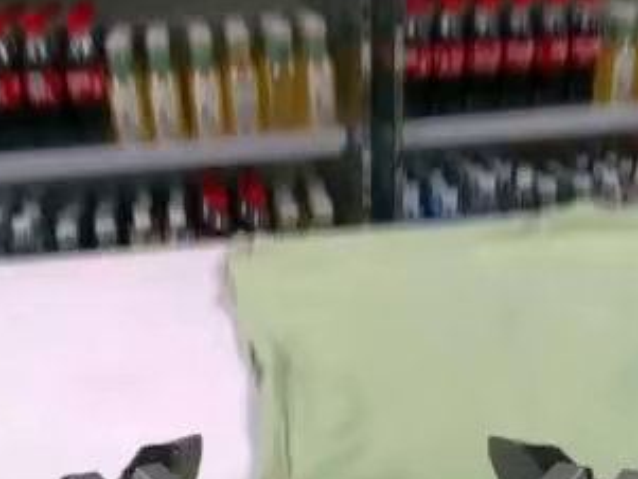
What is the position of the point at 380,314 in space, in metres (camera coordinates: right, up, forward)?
(0.047, -0.058, 0.538)

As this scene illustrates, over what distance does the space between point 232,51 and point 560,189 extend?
75.9cm

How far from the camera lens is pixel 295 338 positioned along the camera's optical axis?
1.666 feet

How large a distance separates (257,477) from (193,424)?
61 millimetres

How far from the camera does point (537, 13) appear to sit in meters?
1.404

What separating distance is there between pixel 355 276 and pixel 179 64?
0.858 meters

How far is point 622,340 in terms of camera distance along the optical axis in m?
0.495

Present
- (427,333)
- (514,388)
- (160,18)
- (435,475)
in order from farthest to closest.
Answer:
1. (160,18)
2. (427,333)
3. (514,388)
4. (435,475)

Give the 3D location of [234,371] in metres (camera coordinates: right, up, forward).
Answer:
(-0.058, -0.090, 0.469)

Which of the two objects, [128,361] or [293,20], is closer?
[128,361]

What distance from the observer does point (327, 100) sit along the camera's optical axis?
1362 mm

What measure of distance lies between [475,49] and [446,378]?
3.484 ft

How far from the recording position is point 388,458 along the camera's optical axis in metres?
0.389

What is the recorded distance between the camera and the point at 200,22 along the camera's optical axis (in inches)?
54.01

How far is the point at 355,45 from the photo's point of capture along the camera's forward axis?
4.146 feet

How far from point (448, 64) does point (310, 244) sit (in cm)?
86.0

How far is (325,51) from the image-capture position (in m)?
1.402

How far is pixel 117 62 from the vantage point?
127.6cm

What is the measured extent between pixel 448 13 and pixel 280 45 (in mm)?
331

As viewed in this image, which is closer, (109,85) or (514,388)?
(514,388)

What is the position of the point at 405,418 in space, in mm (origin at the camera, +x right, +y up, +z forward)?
(53, -109, 422)

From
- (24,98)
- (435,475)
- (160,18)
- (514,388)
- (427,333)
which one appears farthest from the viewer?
(160,18)

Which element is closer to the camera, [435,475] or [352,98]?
[435,475]
